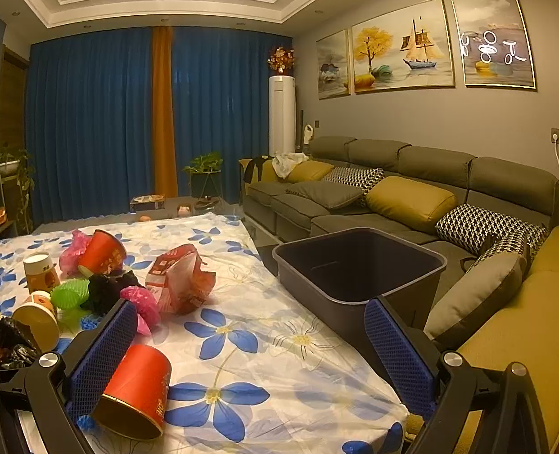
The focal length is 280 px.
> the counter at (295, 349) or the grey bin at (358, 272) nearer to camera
The counter.
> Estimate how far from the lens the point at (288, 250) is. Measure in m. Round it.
About 0.5 m.
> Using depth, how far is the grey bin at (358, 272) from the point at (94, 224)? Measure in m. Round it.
About 3.0 m.
